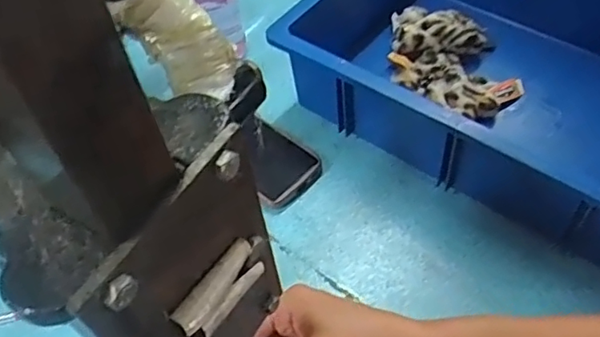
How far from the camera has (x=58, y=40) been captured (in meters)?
0.128

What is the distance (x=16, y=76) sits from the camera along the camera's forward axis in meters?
0.123

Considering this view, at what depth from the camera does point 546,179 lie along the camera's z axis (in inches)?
42.93

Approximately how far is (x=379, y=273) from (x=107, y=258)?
1.329 feet

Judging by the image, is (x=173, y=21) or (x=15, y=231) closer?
(x=15, y=231)

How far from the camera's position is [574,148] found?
1056 mm

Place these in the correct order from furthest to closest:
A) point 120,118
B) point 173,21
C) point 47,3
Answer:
point 173,21 > point 120,118 > point 47,3

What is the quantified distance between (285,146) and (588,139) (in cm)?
65.1

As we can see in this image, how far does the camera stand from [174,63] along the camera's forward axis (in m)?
0.275

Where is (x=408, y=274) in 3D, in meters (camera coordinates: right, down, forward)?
(0.104, 0.102, 0.544)

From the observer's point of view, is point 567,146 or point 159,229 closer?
point 159,229

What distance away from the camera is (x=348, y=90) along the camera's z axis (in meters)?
0.583

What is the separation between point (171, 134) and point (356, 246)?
38.9 cm

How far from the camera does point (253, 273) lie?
24.0 centimetres

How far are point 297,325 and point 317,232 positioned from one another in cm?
21.8

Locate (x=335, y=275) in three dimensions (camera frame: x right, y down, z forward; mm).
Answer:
(34, 103, 548)

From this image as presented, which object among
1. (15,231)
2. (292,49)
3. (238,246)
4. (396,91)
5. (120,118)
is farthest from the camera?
(292,49)

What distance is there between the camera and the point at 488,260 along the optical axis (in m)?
0.541

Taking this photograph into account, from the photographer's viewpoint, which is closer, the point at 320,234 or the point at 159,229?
the point at 159,229

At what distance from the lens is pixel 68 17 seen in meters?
0.127

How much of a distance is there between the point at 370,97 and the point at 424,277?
0.611 feet

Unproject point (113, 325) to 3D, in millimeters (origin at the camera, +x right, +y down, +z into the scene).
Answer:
(-57, 48, 178)

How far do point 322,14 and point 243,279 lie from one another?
0.589 m
